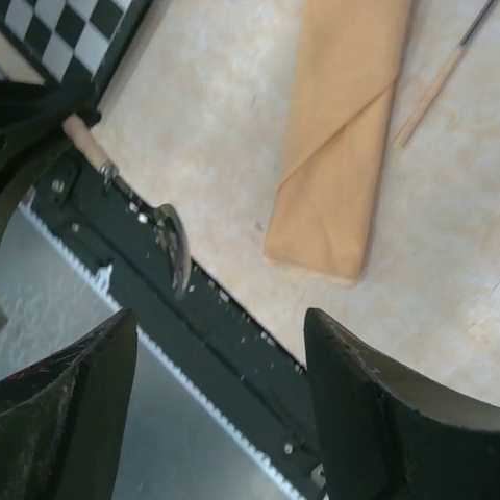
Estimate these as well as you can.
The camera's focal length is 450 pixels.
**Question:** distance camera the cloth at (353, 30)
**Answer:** 13.2 inches

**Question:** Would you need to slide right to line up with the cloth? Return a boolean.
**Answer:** true

